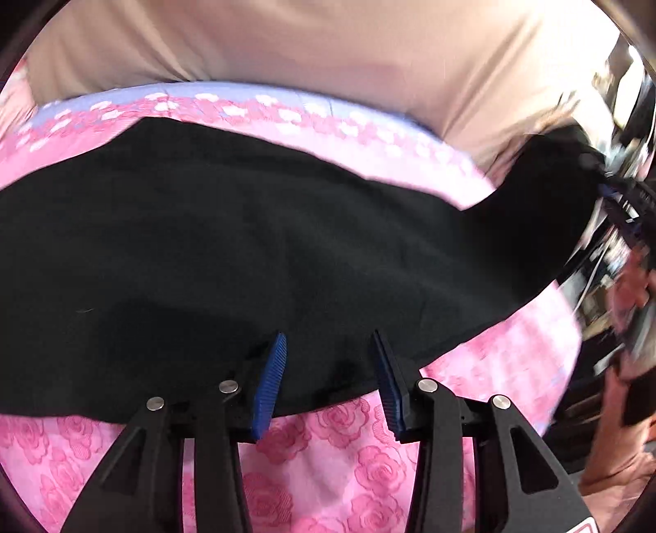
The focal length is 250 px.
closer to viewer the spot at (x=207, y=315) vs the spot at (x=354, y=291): The spot at (x=207, y=315).
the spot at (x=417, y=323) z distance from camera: 16.2 centimeters.
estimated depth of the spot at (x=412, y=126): 55.7 centimeters.
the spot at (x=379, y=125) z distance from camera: 45.5 centimeters.
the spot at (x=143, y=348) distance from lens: 9.2 centimeters.
